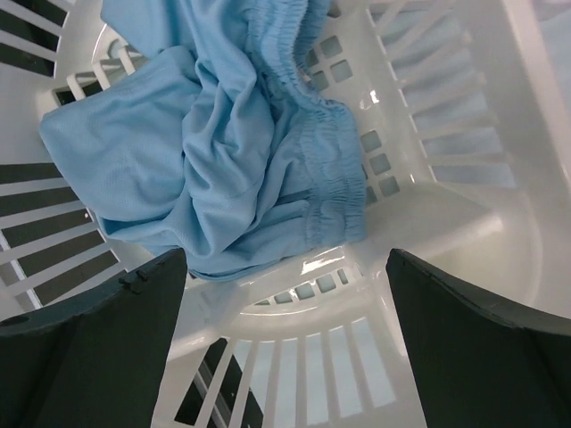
Say how far the shorts seen at (224, 160) is from the basket seen at (464, 160).
a. 2.9 in
b. 1.3 in
c. 6.3 in
d. 13.9 in
c
Give me the range from the camera to the basket seen at (464, 160).
a. 9.0 in
b. 21.0 in
c. 13.8 in
a
How far away from the viewer does the spot at pixel (83, 212) sit?
a. 2.9 in
b. 5.8 in
c. 11.9 in
c
How far is the shorts seen at (224, 160) from me, looking through this camera?
a. 1.0 in
b. 2.1 in
c. 9.4 in
d. 4.5 in
c
Is the spot at pixel (472, 113) farther from the camera than the spot at pixel (48, 201), or is it the other way around?
a. the spot at pixel (48, 201)
b. the spot at pixel (472, 113)
a
what's the gap in depth from the spot at pixel (503, 76) to the spot at pixel (179, 393)
a. 6.5 in
b. 1.6 in
c. 3.2 in
d. 0.8 in
c
Tell me the distance between the camera and the spot at pixel (378, 367).
a. 16.4 in
b. 9.6 in
b
